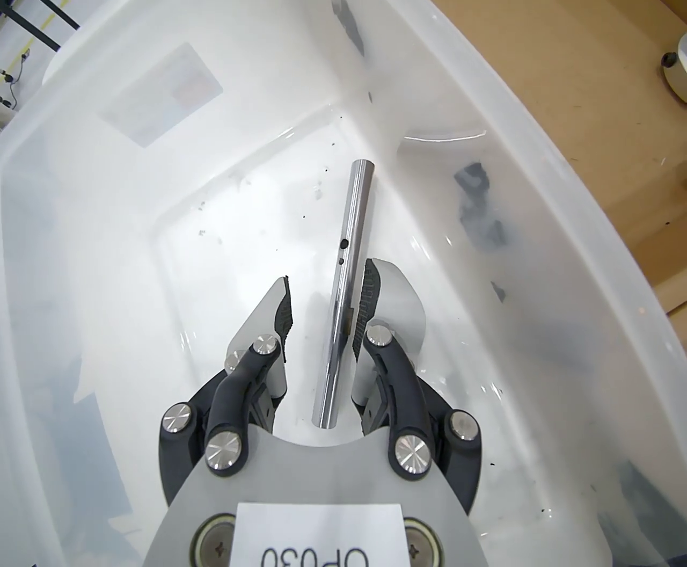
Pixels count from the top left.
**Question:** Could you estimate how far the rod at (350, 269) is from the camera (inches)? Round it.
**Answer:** ~5 in

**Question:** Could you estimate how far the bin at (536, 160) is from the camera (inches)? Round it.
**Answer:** ~2 in

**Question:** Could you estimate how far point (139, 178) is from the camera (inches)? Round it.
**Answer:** ~7 in

